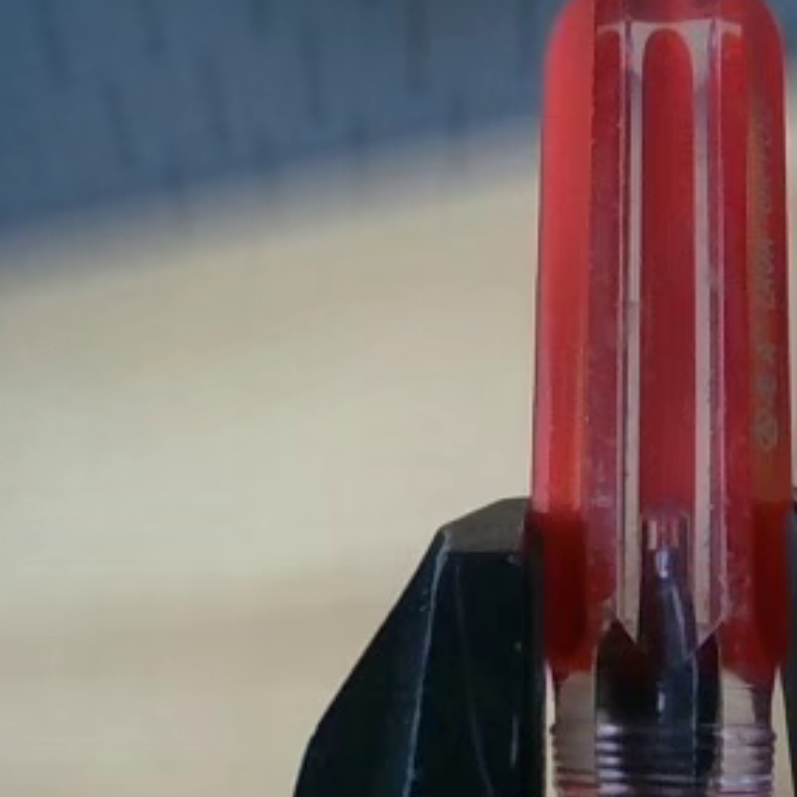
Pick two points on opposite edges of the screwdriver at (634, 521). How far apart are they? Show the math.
Real span ~ 2.3 cm
Edges: (530, 524), (786, 519)
Span in pixels = sqrt((786 - 530)**2 + (524 - 519)**2) = 256 px
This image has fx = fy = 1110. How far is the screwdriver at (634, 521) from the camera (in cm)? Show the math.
Distance = focal length * real span / span in pixels = 1110 * 2.3 / 256 = 10.0 cm
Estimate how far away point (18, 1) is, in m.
0.236
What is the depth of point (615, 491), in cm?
9.6
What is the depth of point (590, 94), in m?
0.106
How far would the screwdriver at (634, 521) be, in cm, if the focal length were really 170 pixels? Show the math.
Distance = focal length * real span / span in pixels = 170 * 2.3 / 256 = 1.5 cm
